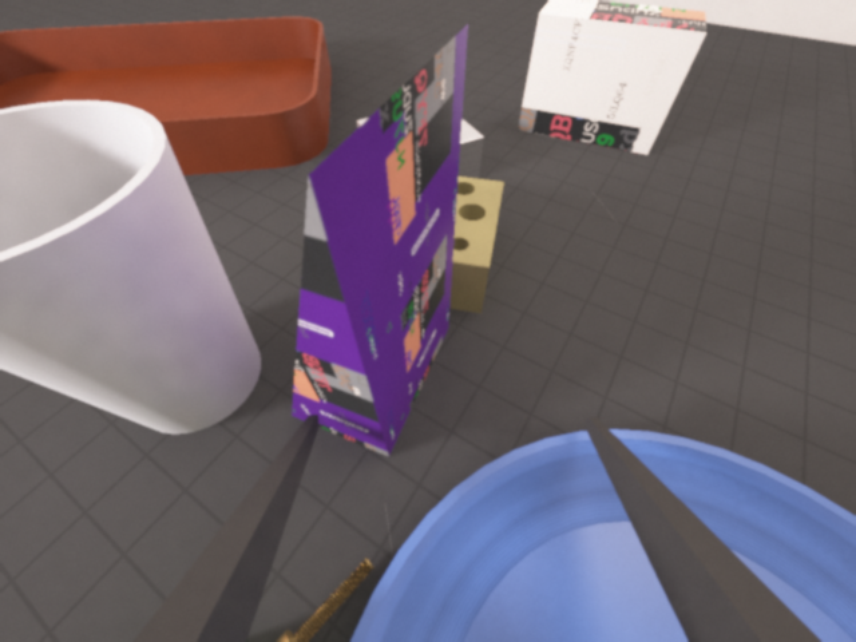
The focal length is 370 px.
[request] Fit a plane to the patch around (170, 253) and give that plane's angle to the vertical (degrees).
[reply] 7 deg
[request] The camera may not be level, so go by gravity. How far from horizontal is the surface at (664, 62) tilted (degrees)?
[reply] 90 deg
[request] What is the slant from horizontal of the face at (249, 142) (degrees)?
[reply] 90 deg
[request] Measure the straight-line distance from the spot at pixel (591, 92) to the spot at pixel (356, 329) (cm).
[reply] 29.7 cm
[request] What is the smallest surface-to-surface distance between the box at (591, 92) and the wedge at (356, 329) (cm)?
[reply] 22.0 cm
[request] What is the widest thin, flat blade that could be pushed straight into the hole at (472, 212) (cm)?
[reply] 1.5 cm
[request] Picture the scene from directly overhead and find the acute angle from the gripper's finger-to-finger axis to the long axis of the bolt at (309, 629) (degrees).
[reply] 45 deg
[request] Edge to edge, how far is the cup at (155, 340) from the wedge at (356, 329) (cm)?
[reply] 2.4 cm
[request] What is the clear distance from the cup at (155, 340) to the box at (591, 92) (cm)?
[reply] 26.5 cm
